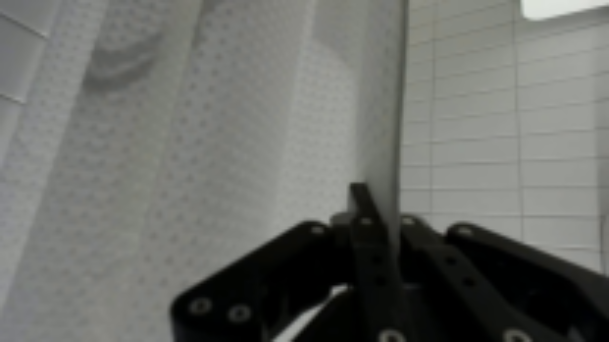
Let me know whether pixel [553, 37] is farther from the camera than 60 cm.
yes
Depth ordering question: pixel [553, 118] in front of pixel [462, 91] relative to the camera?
yes
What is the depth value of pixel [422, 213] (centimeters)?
about 101.7 cm
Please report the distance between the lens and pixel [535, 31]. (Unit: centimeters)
about 98.6 cm
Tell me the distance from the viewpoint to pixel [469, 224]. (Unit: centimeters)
about 12.4 cm
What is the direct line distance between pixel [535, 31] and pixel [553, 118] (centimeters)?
about 27.4 cm
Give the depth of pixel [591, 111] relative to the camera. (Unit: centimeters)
about 86.2 cm
